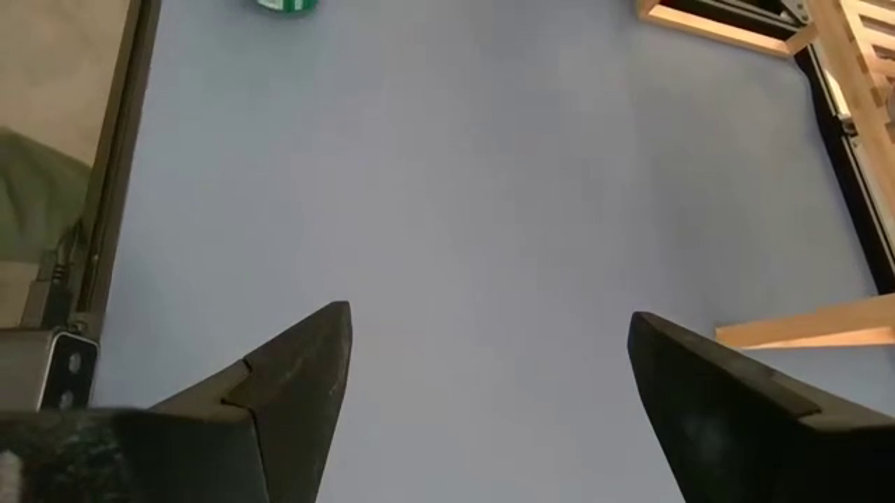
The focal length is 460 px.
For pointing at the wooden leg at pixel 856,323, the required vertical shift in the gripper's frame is down.
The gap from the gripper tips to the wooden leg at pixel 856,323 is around 32.7 centimetres.
